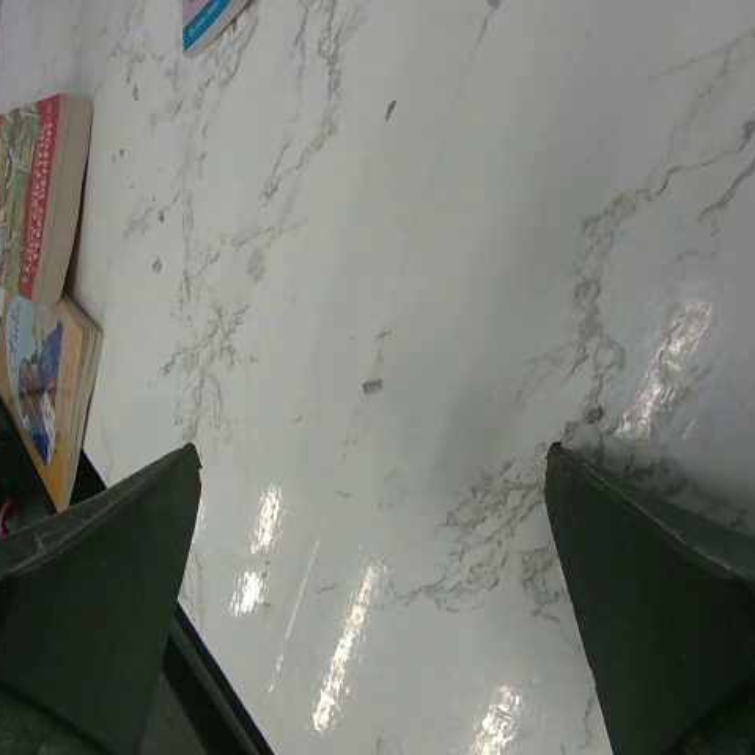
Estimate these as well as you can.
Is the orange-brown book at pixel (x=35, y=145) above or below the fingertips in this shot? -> above
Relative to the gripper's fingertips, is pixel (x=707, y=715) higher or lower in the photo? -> lower
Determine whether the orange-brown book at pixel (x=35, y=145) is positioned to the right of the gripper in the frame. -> no
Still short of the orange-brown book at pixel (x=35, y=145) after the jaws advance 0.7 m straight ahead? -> no
